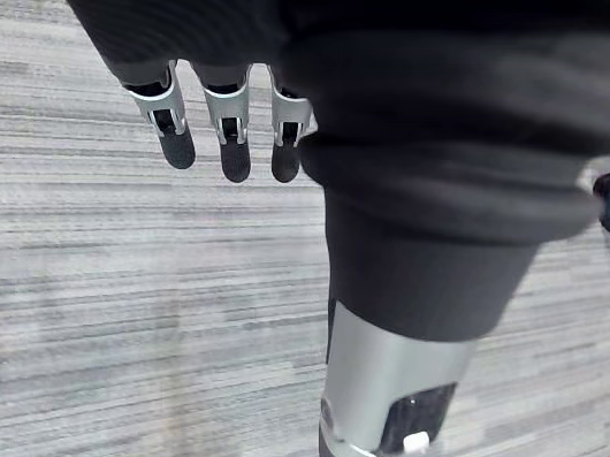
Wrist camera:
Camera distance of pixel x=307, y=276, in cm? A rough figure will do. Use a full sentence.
From where the picture was taken, pixel x=307, y=276 is about 61 centimeters away.
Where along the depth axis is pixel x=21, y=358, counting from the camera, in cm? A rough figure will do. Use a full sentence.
From where the picture was taken, pixel x=21, y=358 is about 46 centimeters away.
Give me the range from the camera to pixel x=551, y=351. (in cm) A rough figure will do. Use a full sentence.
Seen from the camera, pixel x=551, y=351 lies at a depth of 79 centimeters.
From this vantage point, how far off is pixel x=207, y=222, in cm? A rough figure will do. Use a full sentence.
The camera is separated from pixel x=207, y=222 by 56 centimeters.
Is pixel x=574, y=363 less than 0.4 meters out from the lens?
nope
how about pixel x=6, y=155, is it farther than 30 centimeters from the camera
yep
